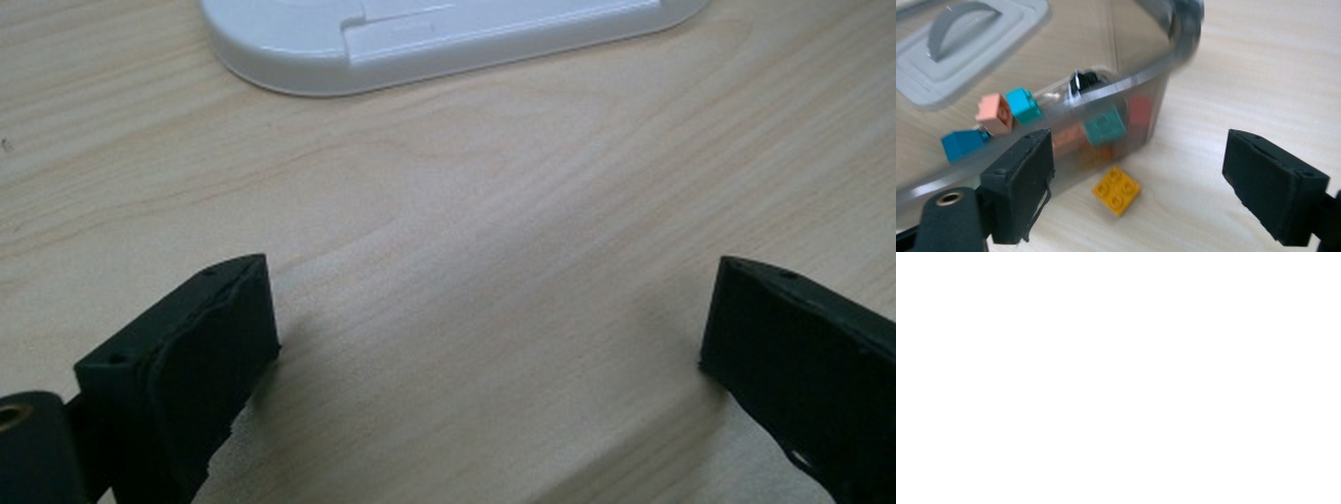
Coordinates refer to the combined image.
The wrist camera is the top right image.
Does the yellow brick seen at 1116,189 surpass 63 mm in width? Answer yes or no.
No.
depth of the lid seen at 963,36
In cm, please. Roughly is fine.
35 cm.
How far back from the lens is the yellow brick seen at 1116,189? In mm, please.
198 mm.
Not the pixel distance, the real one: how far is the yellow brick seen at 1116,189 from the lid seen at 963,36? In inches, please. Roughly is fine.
13 in.
